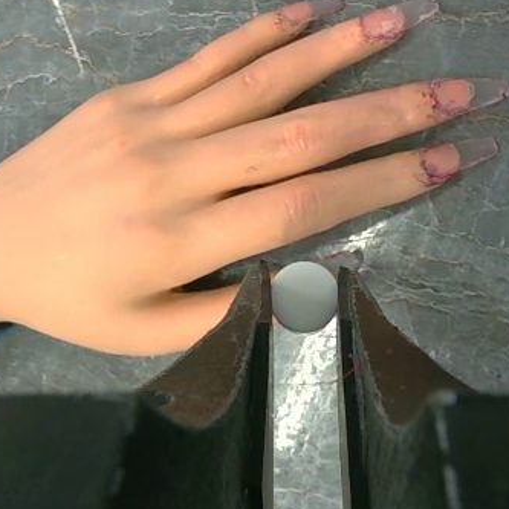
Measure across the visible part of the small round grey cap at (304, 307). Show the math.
True span ~ 1.5 cm
Edge pixels: (304, 262), (304, 332)
Apparent span = 332 - 262 = 70 px
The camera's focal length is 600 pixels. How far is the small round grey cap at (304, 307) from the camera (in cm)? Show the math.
Depth = focal length * true span / apparent span = 600 * 1.5 / 70 = 12.9 cm
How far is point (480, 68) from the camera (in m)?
0.178
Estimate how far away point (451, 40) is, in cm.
18.1
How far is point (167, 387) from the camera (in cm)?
8.0
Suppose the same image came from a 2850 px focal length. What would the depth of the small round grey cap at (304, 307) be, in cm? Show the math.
Depth = focal length * true span / apparent span = 2850 * 1.5 / 70 = 61.1 cm
